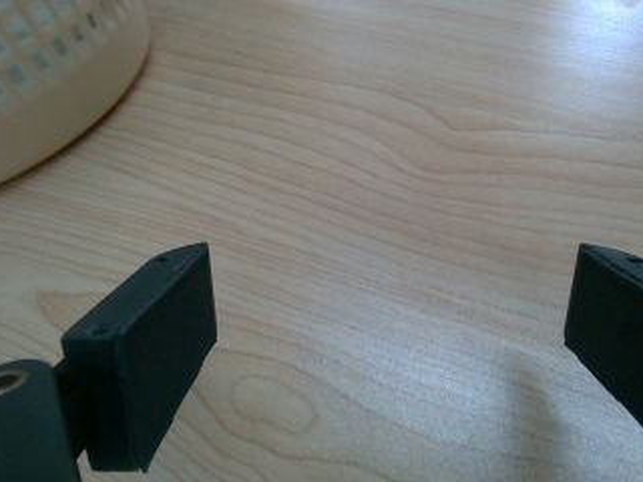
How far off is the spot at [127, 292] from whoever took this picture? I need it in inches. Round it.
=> Approximately 3 inches.
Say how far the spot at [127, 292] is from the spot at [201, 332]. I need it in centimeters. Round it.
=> I get 2 centimeters.
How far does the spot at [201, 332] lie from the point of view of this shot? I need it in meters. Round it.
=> Somewhere near 0.09 meters.
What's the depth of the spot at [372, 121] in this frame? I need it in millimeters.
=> Approximately 182 millimeters.
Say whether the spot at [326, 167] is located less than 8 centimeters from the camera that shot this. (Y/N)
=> N.
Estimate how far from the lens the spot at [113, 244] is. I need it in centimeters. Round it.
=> The spot at [113, 244] sits about 17 centimeters away.
